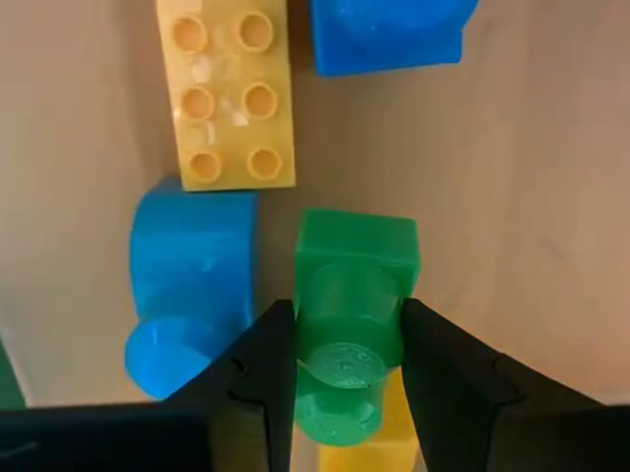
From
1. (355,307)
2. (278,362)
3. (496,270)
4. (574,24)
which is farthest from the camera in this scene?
(496,270)

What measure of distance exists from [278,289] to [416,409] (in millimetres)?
67

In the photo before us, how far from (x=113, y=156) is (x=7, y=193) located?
3.8 cm

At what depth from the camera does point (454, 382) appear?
7.0 centimetres

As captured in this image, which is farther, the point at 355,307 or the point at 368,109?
the point at 368,109

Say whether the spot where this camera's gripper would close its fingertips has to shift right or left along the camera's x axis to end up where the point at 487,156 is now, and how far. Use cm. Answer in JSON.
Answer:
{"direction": "right", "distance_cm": 4.5}

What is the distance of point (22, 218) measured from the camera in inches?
5.46

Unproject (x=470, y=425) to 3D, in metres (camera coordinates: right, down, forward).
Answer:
(0.024, 0.029, 0.065)

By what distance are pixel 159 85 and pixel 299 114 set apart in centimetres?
4.2

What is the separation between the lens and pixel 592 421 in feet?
0.134

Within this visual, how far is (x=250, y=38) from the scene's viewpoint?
0.097 metres

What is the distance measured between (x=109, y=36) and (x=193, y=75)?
1.53 inches

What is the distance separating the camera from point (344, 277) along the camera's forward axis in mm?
102

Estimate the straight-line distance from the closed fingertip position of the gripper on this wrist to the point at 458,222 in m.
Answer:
0.057

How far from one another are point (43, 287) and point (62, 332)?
0.064 feet

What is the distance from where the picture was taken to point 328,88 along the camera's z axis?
12.0 cm

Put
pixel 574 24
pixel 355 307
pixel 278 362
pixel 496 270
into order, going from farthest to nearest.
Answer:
pixel 496 270 → pixel 574 24 → pixel 355 307 → pixel 278 362

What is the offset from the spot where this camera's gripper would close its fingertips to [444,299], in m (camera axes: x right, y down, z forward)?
(0.038, 0.003, 0.044)

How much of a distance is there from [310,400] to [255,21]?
91 mm

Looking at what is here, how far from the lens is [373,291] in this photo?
0.099 meters

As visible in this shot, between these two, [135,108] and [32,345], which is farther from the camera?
[32,345]

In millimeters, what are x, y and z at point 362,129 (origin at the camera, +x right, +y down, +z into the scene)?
(14, -32, 127)

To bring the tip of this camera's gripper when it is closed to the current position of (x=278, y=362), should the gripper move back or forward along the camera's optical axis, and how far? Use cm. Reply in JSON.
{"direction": "back", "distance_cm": 3.5}

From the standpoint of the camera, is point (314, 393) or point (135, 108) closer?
point (314, 393)

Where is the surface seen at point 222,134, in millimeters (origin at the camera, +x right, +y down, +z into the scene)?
(-23, -25, 105)

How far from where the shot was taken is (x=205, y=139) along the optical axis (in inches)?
4.14

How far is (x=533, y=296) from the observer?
15.6 cm
